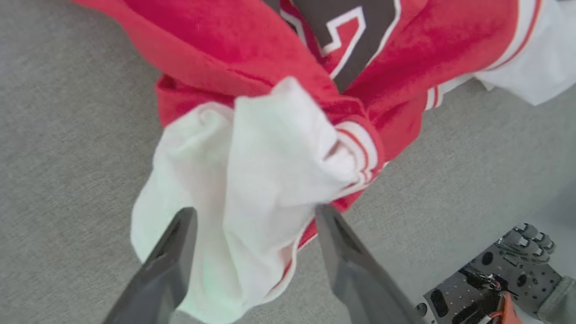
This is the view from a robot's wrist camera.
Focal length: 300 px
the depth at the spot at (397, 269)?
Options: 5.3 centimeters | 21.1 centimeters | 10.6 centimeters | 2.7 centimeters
21.1 centimeters

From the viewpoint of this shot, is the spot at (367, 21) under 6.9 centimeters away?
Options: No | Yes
No

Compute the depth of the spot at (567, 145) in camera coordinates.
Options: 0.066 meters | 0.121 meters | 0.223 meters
0.223 meters

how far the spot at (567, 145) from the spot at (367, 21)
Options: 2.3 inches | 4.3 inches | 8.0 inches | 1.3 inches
8.0 inches

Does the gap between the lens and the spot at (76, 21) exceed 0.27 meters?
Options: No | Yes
No

